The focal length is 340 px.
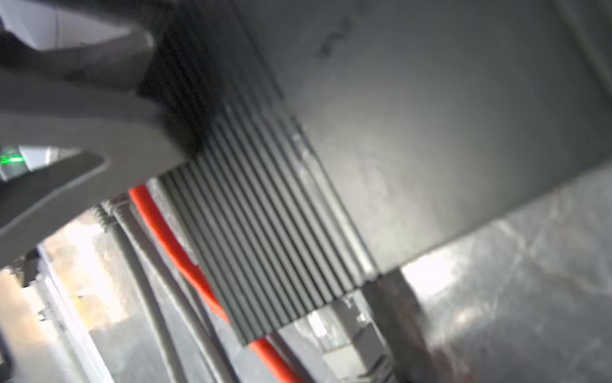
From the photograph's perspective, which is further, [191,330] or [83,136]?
[191,330]

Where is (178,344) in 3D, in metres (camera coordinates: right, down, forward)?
(-0.064, 0.075, 0.189)

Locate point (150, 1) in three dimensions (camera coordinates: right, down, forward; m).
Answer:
(-0.032, -0.038, 0.083)

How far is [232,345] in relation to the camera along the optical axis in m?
0.15

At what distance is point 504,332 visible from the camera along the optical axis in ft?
0.22

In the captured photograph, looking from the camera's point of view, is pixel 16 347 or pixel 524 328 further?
pixel 16 347

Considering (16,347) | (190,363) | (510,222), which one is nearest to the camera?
(510,222)

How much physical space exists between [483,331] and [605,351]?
24mm

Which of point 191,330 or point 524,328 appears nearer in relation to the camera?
point 524,328

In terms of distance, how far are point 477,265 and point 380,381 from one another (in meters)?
0.04

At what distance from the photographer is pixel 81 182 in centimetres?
8.5

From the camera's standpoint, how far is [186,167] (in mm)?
86

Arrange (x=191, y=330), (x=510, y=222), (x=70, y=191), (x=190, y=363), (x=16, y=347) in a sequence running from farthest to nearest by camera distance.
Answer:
(x=16, y=347) → (x=190, y=363) → (x=191, y=330) → (x=70, y=191) → (x=510, y=222)

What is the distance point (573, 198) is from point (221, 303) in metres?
0.08

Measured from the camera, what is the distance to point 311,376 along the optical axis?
4.67 inches

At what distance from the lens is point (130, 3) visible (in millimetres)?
84

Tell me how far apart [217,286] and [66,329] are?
330mm

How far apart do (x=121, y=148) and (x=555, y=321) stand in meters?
0.09

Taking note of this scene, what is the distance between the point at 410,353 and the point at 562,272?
0.04m

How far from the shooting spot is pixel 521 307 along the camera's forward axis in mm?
64

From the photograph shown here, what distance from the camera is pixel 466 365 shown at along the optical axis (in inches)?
2.98

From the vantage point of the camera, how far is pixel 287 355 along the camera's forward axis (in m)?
0.13

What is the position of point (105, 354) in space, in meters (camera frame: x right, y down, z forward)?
(-0.146, 0.116, 0.285)
